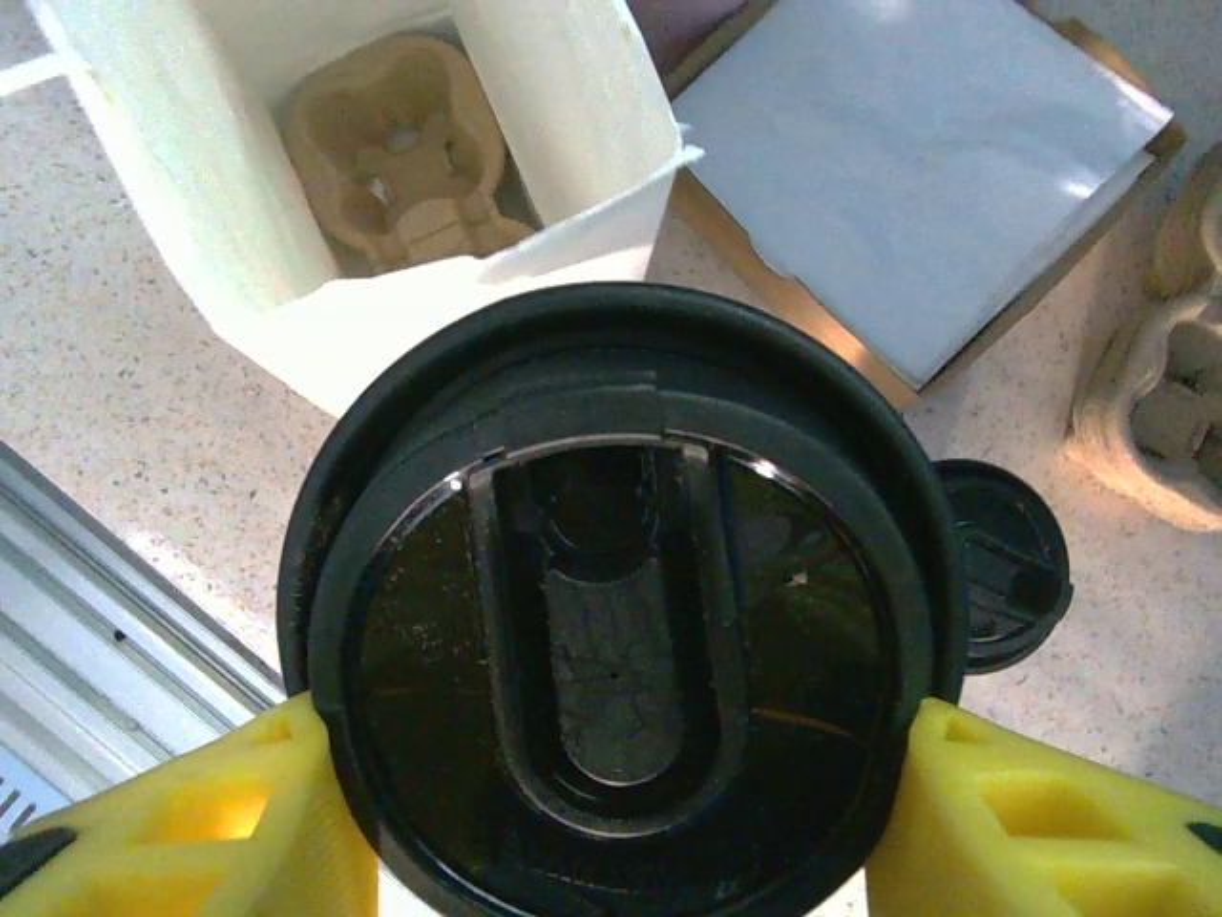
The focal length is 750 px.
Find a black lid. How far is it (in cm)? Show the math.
Location: (1016, 554)
Endpoints: (995, 466), (1025, 657)
Size in pixels = sqrt((1025 - 995)^2 + (657 - 466)^2) = 193 px
Physical size: about 7.7 cm
Distance = focal length * physical size / size in pixels = 750 * 7.7 / 193 = 29.9 cm
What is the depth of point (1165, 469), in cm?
35.9
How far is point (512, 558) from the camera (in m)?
0.08
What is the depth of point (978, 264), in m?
0.41
